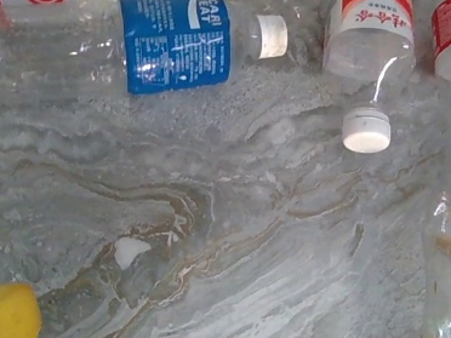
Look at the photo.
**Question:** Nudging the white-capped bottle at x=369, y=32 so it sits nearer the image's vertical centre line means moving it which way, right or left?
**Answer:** Left.

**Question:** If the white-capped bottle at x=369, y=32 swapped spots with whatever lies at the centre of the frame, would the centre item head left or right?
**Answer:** Right.

